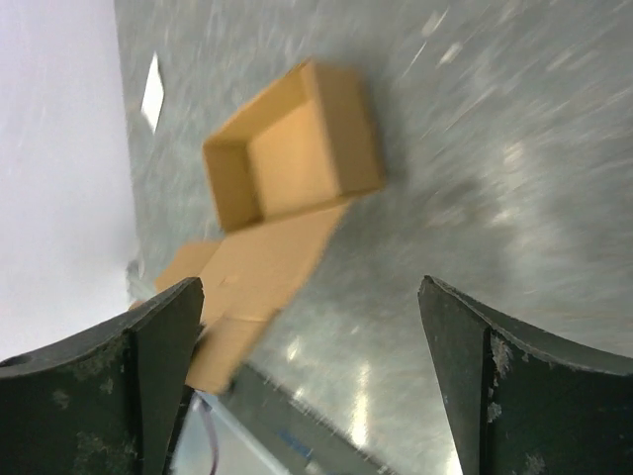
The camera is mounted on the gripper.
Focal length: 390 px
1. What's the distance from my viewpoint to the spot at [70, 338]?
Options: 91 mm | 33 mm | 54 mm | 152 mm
91 mm
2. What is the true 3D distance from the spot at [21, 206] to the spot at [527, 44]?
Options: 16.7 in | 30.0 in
30.0 in
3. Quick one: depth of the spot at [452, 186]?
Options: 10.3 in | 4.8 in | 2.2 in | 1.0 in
10.3 in
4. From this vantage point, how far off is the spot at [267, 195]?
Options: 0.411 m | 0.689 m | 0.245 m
0.411 m
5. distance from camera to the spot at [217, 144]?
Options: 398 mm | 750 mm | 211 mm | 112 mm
398 mm
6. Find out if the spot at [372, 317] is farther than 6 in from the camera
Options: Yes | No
Yes
